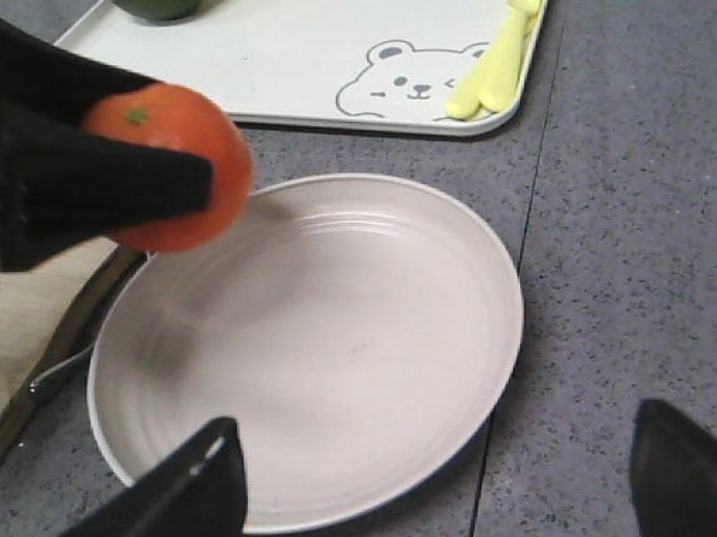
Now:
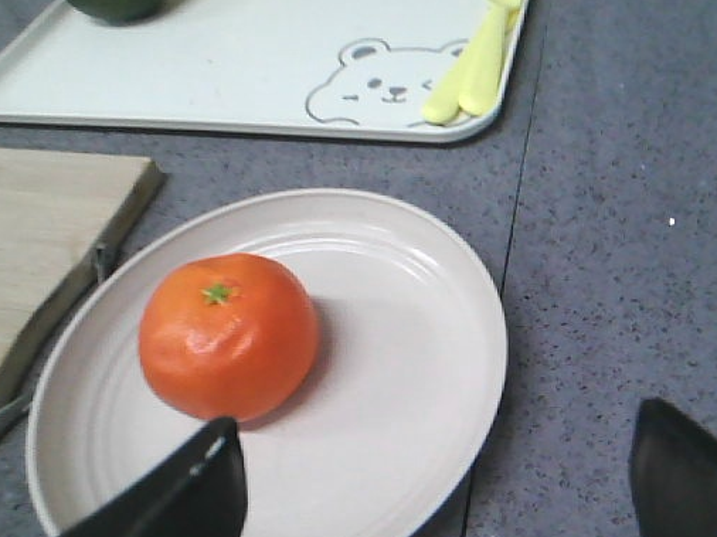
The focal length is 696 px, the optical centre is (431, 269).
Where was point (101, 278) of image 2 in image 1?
[148, 252]
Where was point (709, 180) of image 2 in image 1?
[713, 174]
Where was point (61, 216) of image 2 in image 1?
hidden
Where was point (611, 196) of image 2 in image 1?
[621, 187]
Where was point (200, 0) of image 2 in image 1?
[235, 1]
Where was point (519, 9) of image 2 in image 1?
[537, 14]
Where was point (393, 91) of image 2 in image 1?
[417, 88]
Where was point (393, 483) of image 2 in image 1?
[417, 436]
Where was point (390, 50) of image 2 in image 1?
[415, 51]
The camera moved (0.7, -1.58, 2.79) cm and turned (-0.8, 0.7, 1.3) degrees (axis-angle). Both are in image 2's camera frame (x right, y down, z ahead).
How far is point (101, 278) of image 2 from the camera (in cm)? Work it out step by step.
In image 1: (148, 252)
Lens distortion: small
Without the rotation = (148, 252) rotated by (0.8, -0.7, -1.3) degrees = (138, 249)
Disparity in x = 138 − 101 = 37 px
Pixels from centre = 138 − 431 = -293 px
Depth = (focal length × move right − pixels from centre × move ahead) / disparity = (696 × 0.7 − (-293) × 2.79) / 37 = (487.2 − (-817.47)) / 37 = 1304.67 / 37 = 35.3 cm
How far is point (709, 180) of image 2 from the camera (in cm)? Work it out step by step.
In image 1: (713, 174)
Lens distortion: small
Without the rotation = (713, 174) rotated by (0.8, -0.7, -1.3) degrees = (701, 158)
Disparity in y = 158 − 180 = -22 px
Pixels from centre = 158 − 269 = -111 px
Depth = (focal length × move down − pixels from centre × move ahead) / disparity = (696 × (-1.58) − (-111) × 2.79) / (-22) = (-1099.68 − (-309.69)) / (-22) = -789.99 / (-22) = 35.9 cm
